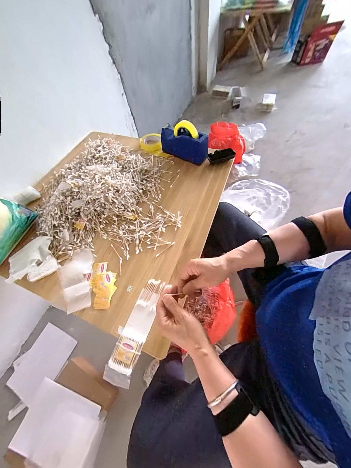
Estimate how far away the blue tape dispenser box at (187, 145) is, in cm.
73.9
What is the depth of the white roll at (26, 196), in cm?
68.3
